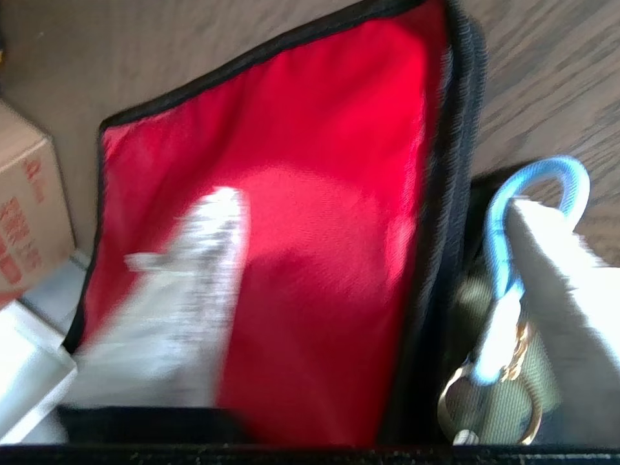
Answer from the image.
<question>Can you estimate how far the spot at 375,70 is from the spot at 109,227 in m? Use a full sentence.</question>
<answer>A straight line from the spot at 109,227 to the spot at 375,70 would be 0.232 meters long.</answer>
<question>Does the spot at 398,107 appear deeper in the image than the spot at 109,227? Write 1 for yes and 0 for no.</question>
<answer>0</answer>
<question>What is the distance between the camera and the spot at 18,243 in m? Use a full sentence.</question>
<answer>From the viewpoint of this photo, the spot at 18,243 is 0.511 meters away.</answer>
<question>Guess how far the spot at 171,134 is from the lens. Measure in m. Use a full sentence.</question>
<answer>The distance from the camera to the spot at 171,134 comes out to 0.282 meters.</answer>
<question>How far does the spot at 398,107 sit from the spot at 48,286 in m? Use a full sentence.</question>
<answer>The estimated distance from the spot at 398,107 to the spot at 48,286 is 0.706 meters.</answer>
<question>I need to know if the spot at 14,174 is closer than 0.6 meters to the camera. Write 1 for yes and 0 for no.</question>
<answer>1</answer>
